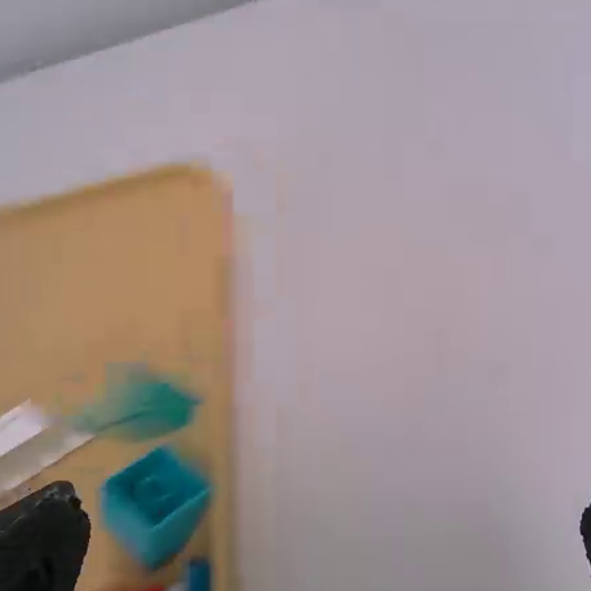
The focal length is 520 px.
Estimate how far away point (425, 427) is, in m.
0.212
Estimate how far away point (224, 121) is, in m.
0.304
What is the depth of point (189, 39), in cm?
33.9
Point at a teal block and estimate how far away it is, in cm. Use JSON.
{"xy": [157, 506], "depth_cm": 20.4}
